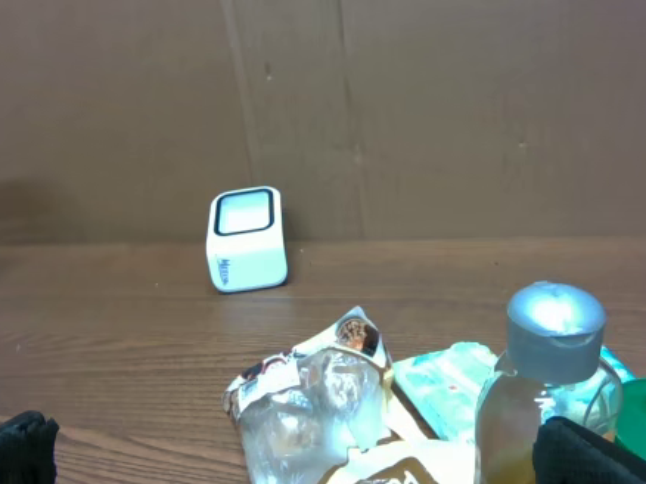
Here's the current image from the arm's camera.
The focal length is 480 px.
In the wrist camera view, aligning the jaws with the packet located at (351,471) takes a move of 2.4 cm to the right and 14.8 cm down.
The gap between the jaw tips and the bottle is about 11.4 cm.
